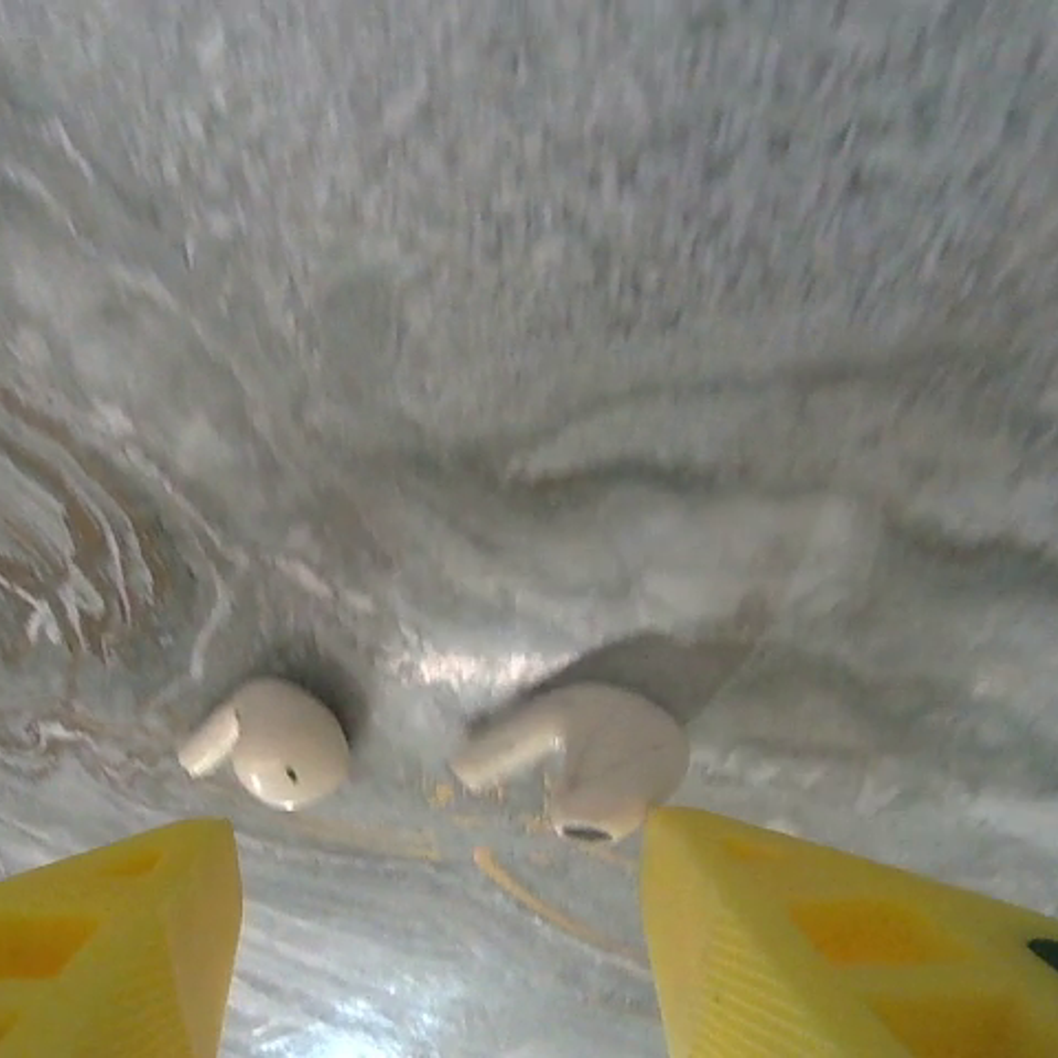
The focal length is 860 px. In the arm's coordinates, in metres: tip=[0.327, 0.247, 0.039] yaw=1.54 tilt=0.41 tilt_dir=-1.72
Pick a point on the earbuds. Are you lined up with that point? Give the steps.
Earbuds: pixel (276, 743)
Where the gripper would land: (509, 732)
Offset right in the image ≈ -0.028 m
Offset up in the image ≈ -0.001 m
Image right, in the arm's axes = (cos(yaw), sin(yaw)) = (cos(1.54), sin(1.54)) = (0.031, 1.000)
Image up, in the arm's axes = (-sin(yaw), cos(yaw)) = (-1.000, 0.031)
Move = offset right × image right + offset up × image up = -0.028 × (0.031, 1.000) + (-0.001) × (-1.000, 0.031) = (0.000, -0.028) m
Target = tip + move = (0.327, 0.247) + (0.000, -0.028) = (0.327, 0.219) m
Length of the move = √(0.000² + (-0.028)²) = 0.028 m
Lined up (within 0.02 m)? 0.028 ≥ 0.02, so no
